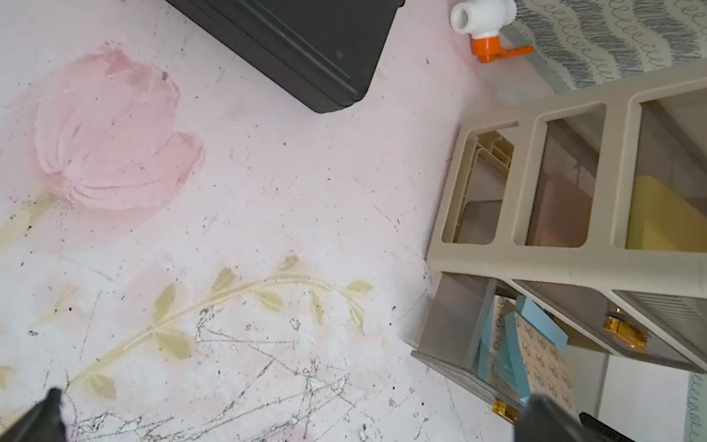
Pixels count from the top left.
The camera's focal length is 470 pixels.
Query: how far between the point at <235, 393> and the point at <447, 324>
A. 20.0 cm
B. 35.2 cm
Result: A
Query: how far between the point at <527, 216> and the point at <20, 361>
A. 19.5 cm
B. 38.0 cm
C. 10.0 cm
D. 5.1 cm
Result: B
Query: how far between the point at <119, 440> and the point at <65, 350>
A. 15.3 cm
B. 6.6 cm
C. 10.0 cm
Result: B
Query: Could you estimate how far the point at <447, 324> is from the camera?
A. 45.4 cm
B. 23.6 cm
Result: A
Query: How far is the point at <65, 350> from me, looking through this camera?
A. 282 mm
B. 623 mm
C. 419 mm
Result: A
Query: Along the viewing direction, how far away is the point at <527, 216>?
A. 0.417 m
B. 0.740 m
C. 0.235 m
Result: A
